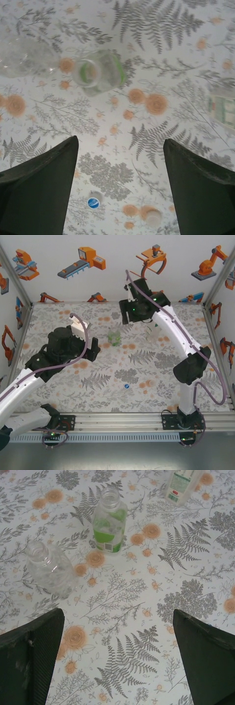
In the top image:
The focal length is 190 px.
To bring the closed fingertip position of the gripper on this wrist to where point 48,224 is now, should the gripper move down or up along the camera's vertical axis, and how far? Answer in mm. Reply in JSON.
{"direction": "down", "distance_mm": 33}

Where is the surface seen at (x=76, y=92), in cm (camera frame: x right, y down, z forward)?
(-8.2, -5.0, 38.4)

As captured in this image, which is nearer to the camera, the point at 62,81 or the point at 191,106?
the point at 191,106

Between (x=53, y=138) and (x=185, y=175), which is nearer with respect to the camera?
(x=185, y=175)

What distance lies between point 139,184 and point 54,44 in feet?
1.084

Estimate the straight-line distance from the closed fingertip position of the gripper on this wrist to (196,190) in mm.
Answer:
75

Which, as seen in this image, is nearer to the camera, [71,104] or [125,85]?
[125,85]

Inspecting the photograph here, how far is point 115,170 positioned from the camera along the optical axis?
1.330ft

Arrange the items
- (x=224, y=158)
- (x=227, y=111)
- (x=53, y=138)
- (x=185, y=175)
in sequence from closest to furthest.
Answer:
(x=185, y=175), (x=227, y=111), (x=224, y=158), (x=53, y=138)

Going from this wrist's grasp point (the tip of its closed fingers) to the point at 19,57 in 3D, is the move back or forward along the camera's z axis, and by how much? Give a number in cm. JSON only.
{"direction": "forward", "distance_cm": 11.8}

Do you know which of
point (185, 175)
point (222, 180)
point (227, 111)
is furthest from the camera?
point (227, 111)

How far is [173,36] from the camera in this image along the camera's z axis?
0.335 m

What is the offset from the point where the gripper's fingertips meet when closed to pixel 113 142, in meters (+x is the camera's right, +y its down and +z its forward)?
(-0.011, 0.032, 0.244)

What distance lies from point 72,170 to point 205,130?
30.1 centimetres

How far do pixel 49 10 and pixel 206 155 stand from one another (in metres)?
0.407

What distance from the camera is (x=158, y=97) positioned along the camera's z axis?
36.1 cm

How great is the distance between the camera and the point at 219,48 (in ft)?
1.076

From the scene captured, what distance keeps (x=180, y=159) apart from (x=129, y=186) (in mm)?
328

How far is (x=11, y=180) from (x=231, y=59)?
0.374 m

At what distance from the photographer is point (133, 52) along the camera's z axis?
0.351m

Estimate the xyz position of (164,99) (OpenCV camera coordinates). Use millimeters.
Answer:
(88, -35, 360)

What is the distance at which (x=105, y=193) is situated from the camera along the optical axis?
0.420 metres

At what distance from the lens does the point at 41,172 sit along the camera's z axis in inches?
3.29

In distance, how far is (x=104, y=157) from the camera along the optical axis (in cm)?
40.3

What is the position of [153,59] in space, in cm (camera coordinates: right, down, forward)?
(6.5, -10.7, 34.9)

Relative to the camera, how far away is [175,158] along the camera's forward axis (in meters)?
0.117

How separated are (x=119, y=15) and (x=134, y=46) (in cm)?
6.1
